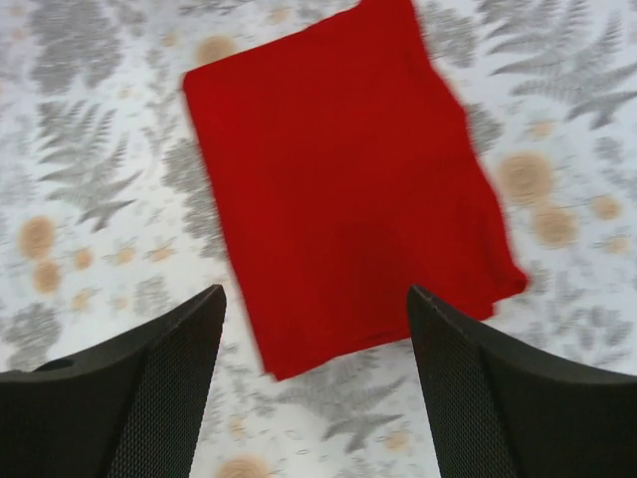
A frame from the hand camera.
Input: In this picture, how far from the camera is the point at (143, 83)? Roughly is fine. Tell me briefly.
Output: Depth: 37 cm.
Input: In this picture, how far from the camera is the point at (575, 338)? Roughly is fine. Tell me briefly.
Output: Depth: 27 cm.
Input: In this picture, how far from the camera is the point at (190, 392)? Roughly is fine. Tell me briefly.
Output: Depth: 11 cm.
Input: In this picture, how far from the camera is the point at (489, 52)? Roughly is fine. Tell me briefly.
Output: Depth: 31 cm.
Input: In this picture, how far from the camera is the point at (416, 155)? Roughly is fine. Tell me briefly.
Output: Depth: 30 cm.
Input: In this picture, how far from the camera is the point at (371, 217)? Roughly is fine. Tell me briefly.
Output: Depth: 30 cm.
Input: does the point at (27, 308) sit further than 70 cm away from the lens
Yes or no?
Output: No
